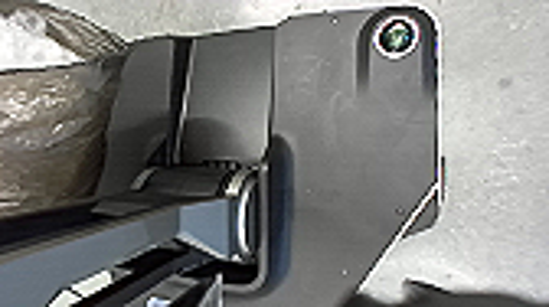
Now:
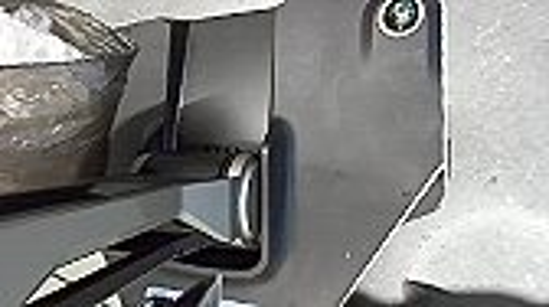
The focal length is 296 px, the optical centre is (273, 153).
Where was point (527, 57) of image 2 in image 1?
[532, 185]
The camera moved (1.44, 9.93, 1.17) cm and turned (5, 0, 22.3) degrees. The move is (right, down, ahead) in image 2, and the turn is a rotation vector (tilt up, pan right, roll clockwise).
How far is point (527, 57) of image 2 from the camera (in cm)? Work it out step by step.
Match in image 1: (532, 185)
Lens distortion: small
Without the rotation = (532, 185) rotated by (-5, 0, -22.3) degrees = (529, 110)
Disparity in y = 110 - 57 = 53 px
Pixels from centre = 110 - 153 = -43 px
Depth = (focal length * move down - pixels from centre * move ahead) / disparity = (296 * 9.93 - (-43) * 1.17) / 53 = (2939.28 - (-50.31)) / 53 = 2989.59 / 53 = 56.4 cm
